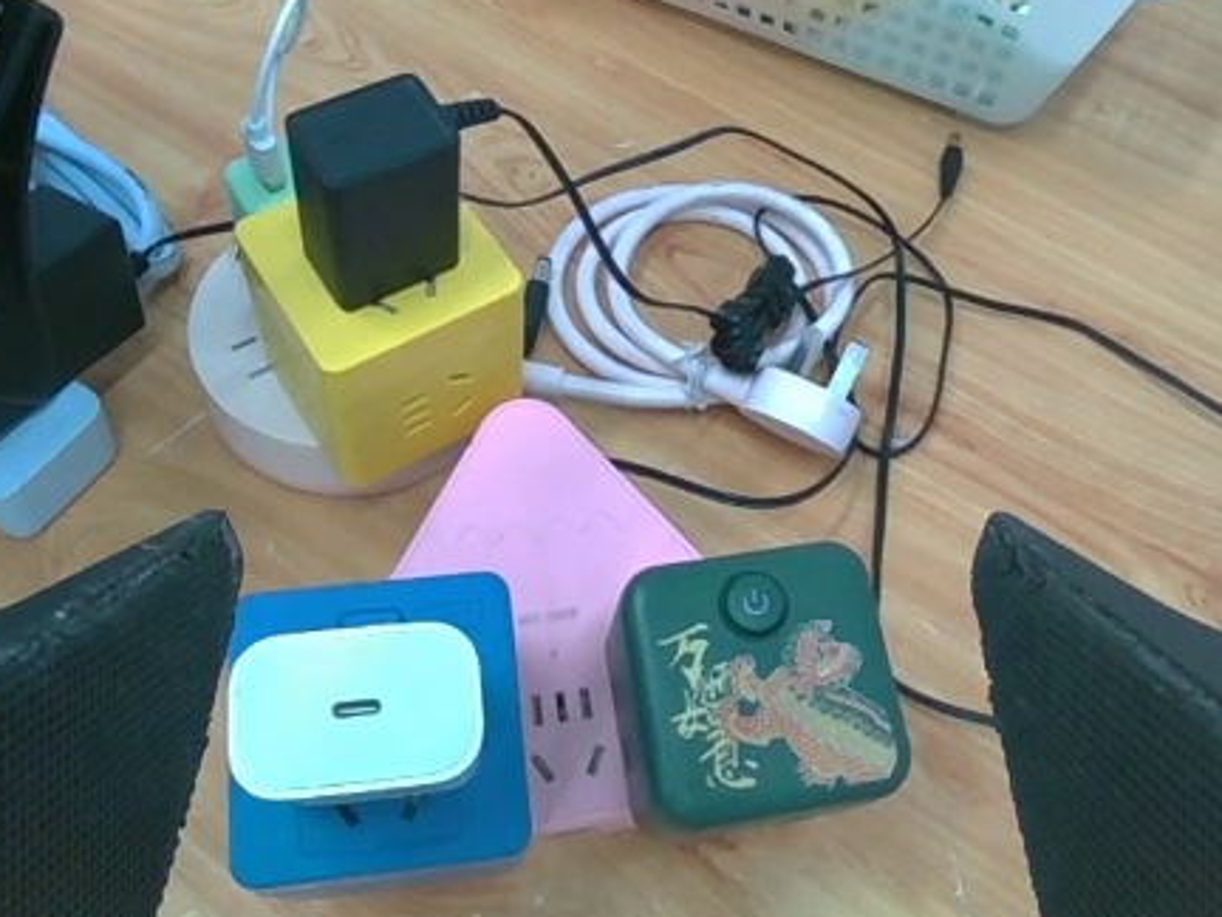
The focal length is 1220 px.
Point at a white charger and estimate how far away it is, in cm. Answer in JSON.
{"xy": [357, 711], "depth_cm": 20.8}
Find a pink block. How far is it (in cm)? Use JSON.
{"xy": [541, 519], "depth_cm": 33.1}
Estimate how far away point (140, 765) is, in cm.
12.1
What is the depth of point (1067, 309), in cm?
44.8
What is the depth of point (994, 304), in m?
0.442
